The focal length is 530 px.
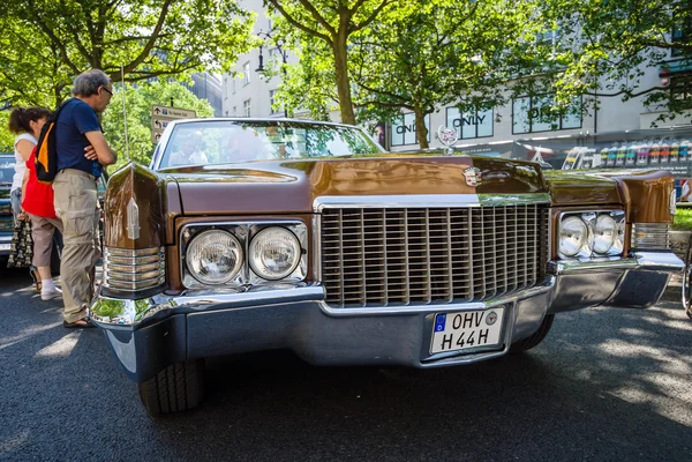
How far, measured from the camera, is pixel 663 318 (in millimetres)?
4387

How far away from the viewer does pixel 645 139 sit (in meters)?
21.3

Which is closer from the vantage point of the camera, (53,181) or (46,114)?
(53,181)

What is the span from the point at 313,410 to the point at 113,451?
903 mm

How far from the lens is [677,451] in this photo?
2.22 metres

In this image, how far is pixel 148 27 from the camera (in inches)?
617

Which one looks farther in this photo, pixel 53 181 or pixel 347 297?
pixel 53 181

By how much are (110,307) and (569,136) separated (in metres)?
25.3

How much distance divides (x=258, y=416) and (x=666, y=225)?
2.29 metres

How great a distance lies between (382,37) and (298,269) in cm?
1540

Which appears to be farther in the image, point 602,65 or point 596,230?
point 602,65

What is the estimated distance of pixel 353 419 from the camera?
2.52 m

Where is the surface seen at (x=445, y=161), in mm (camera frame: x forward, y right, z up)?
(2232, 417, 292)

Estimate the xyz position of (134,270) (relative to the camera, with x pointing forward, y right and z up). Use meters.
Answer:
(1.94, -0.77, -0.14)

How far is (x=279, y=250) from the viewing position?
2.12m

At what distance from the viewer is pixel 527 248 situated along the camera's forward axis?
2.56 metres

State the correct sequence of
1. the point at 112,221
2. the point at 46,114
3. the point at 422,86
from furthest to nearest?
the point at 422,86 > the point at 46,114 > the point at 112,221

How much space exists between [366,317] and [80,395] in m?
1.80

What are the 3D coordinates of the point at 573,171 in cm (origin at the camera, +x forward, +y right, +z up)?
(330, 141, 37)

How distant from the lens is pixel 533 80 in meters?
18.0

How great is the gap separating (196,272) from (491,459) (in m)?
1.39

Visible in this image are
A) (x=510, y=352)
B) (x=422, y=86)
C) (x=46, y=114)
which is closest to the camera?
(x=510, y=352)

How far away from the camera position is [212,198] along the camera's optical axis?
2.04 metres
